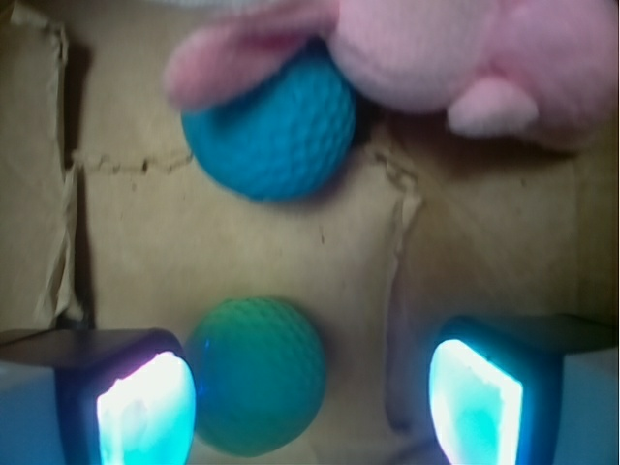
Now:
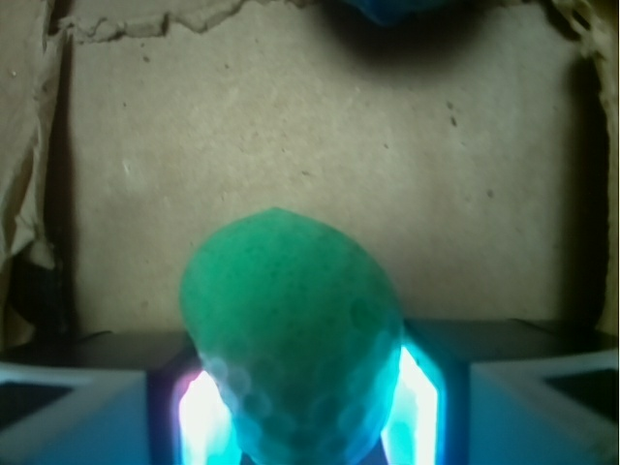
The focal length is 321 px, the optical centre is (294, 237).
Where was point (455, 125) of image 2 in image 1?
[323, 243]
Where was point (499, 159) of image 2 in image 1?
[349, 264]
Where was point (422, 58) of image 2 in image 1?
[305, 198]
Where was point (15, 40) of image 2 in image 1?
[41, 161]
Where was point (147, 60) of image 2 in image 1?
[134, 189]
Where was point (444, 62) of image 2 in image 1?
[318, 201]
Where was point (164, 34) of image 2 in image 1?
[144, 172]
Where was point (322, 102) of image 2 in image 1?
[242, 224]
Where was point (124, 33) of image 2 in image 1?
[118, 169]
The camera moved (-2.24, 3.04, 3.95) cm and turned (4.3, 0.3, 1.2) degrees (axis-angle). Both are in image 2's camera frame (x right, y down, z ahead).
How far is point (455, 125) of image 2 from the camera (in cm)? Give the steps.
Same point in image 1: (323, 243)
Lens distortion: small
Without the rotation = (323, 243) rotated by (-4.3, -0.3, -1.2) degrees = (322, 267)
Disparity in y = 267 − 125 = 142 px
Pixels from centre = 267 − 237 = 30 px
Depth = (focal length × move down − pixels from centre × move ahead) / disparity = (321 × 3.04 − 30 × 3.95) / 142 = (975.84 − 118.5) / 142 = 857.34 / 142 = 6.0 cm
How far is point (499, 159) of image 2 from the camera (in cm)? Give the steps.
Same point in image 1: (349, 264)
Lens distortion: too large to triangulate
Depth ≈ 5.9 cm
